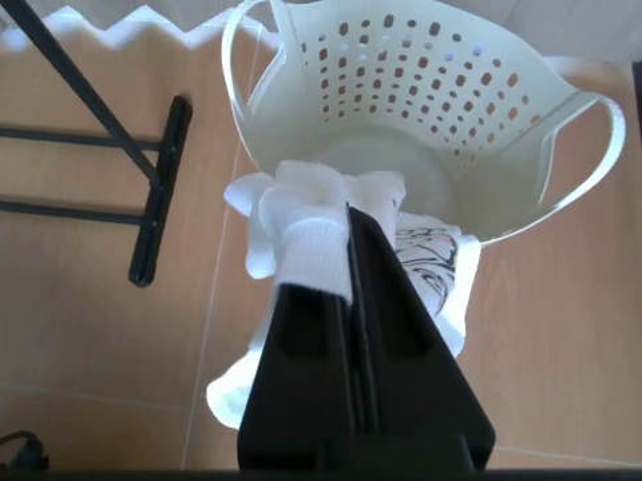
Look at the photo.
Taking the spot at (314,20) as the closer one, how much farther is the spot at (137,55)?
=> Approximately 372 mm.
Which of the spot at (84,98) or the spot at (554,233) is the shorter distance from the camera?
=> The nearer one is the spot at (84,98).
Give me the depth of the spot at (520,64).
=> The depth is 627 mm.
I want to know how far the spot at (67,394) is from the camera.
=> I'd say 775 mm.
